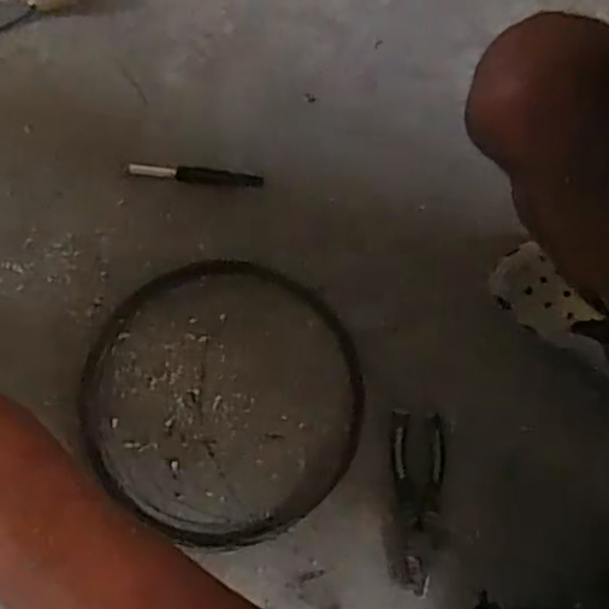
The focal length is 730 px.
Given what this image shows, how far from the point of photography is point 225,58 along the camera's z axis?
868 millimetres

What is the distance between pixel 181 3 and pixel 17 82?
21.4 centimetres

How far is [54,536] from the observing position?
0.891 feet

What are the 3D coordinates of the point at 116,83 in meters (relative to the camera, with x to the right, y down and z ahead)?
(-0.221, -0.260, 0.867)

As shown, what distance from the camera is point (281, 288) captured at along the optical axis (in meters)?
0.799

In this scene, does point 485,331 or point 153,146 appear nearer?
point 485,331

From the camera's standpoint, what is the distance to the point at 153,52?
87.7cm

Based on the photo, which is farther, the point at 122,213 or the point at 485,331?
the point at 122,213

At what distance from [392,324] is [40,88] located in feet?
1.627

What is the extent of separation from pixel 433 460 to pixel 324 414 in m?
0.121

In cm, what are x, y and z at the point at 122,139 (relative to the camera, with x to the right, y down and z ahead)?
(-20.7, -18.8, 83.9)

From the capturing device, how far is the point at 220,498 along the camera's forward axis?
75.7 cm

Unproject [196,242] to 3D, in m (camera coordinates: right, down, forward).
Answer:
(-0.118, -0.068, 0.813)

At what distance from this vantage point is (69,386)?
0.797 m

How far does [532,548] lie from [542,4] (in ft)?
1.978

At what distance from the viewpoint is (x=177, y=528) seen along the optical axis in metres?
0.751

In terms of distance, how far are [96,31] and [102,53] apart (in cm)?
3.3

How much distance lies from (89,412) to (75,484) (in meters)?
0.527

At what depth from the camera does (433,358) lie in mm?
753

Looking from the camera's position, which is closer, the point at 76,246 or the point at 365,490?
the point at 365,490

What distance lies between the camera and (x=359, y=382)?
76.2cm
